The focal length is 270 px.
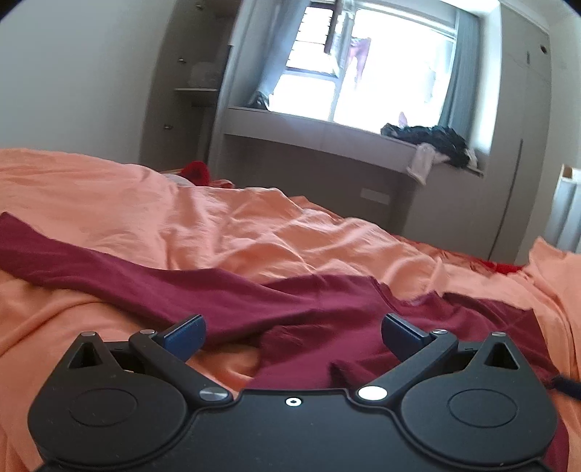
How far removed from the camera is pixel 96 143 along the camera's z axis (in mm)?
1234

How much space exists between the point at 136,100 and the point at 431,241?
89.20 inches

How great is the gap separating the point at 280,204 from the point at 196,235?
0.905 ft

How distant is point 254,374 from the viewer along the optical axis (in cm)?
22.4

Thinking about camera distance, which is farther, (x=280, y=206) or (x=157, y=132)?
(x=157, y=132)

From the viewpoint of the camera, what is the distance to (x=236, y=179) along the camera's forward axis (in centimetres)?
216.8

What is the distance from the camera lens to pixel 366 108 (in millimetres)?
2157

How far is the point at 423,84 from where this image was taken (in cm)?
196.5

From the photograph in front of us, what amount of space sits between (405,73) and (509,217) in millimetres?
1592

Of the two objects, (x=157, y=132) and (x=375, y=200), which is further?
(x=375, y=200)

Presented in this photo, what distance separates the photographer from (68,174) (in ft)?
1.500

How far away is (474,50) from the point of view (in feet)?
4.850

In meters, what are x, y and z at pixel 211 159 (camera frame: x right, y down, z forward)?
(-0.560, -0.598, 1.666)

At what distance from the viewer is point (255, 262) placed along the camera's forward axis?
1.450ft

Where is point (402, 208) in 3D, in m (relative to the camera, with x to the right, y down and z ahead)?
(0.782, -0.297, 1.870)

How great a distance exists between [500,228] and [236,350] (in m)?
2.060

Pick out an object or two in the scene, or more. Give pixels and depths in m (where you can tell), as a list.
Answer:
- window ledge [326, 138]
- orange bedsheet [235, 225]: 0.573 m

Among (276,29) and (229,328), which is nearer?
(229,328)
